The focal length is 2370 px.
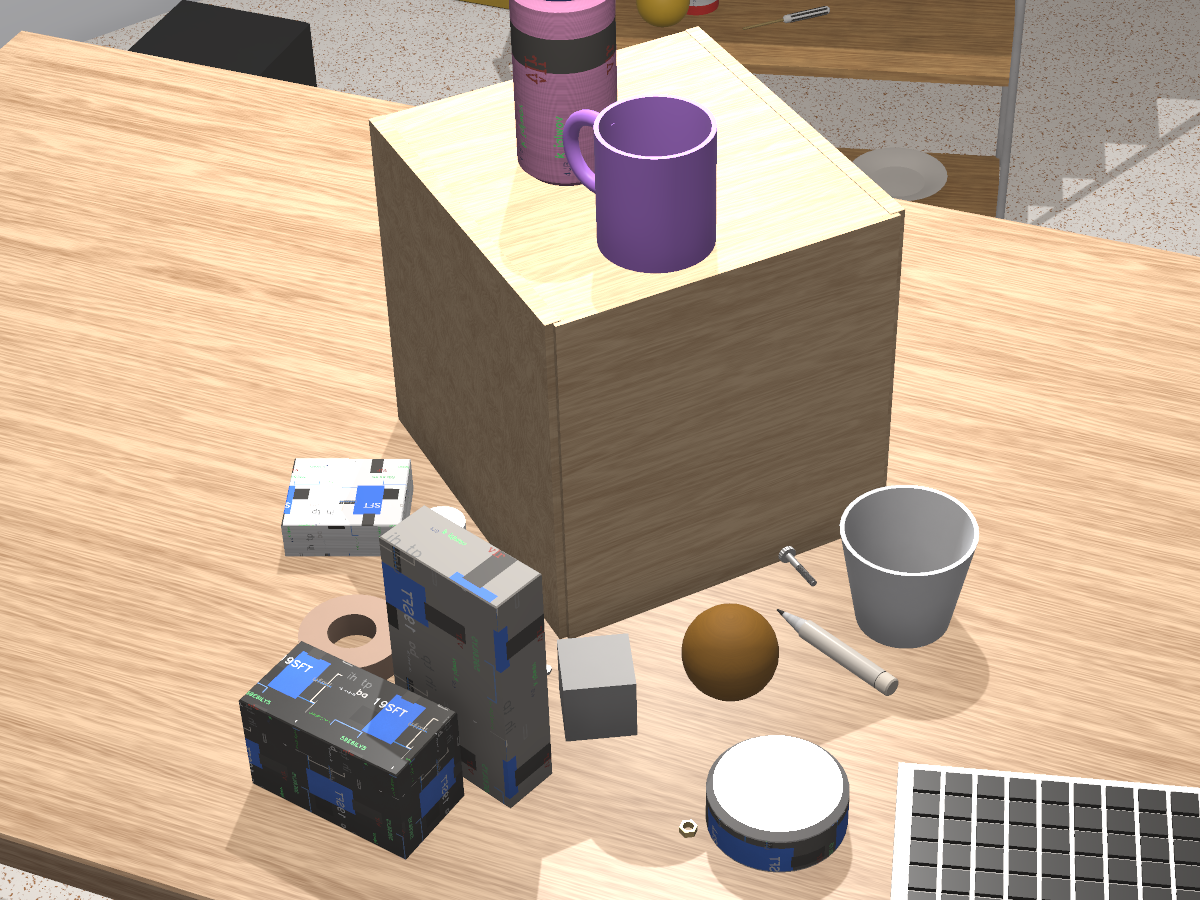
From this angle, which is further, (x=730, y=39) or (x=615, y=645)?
(x=730, y=39)

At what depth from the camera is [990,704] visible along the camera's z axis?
1497 millimetres

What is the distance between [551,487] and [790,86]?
2497 mm

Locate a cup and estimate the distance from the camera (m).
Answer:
(907, 546), 1.566 m

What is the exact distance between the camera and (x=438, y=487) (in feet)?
5.49

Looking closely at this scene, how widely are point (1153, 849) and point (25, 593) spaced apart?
0.76 m

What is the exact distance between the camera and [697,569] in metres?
1.57

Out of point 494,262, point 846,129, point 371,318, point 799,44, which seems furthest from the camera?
point 846,129

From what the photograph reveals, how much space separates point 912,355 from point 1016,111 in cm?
210.9

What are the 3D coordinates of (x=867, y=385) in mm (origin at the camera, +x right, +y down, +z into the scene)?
(174, -42, 1547)

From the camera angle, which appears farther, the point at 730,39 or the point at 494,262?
the point at 730,39

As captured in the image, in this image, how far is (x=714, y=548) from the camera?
5.141 ft

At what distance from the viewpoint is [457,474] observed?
164.5 centimetres

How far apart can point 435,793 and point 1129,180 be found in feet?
8.11

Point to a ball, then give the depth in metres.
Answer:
[730,652], 1.464 metres

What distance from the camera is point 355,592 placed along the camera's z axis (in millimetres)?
1592

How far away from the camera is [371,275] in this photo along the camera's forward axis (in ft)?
6.16

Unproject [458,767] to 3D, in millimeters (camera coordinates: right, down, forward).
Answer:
(-85, 191, 1427)

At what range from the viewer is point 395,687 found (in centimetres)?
141.8
